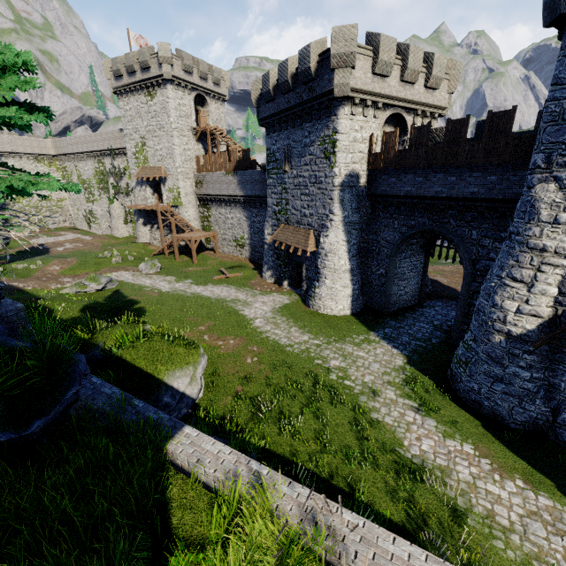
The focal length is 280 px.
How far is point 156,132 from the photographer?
116ft

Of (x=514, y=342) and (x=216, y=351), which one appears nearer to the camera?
(x=514, y=342)

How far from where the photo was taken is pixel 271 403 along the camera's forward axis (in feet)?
40.2

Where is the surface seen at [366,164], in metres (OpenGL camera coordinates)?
(5.66, 7.99, -19.16)

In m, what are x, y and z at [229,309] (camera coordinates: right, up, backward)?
(-4.13, -2.08, -21.84)

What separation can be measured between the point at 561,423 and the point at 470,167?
37.8 feet

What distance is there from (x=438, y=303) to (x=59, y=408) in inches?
958

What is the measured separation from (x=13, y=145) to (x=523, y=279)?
6885 centimetres

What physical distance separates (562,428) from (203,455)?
1312cm

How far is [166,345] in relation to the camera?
34.4ft

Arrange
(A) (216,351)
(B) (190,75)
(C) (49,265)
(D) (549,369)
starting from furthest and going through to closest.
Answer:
(B) (190,75) > (C) (49,265) > (A) (216,351) > (D) (549,369)

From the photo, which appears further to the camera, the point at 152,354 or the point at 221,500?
the point at 152,354

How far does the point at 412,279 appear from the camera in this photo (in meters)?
21.5

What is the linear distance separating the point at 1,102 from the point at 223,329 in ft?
49.2

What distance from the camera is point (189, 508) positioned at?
13.3ft

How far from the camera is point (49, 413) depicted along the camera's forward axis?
441 centimetres

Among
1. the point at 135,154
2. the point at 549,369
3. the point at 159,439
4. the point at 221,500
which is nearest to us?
the point at 221,500

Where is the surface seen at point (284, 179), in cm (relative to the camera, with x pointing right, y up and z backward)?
(11, 863, -2350)

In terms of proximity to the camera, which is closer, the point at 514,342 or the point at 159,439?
the point at 159,439

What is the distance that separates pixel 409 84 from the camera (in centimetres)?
1847

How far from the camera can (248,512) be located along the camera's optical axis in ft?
13.3

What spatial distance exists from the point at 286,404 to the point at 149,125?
38.1m

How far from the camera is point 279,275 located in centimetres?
2728
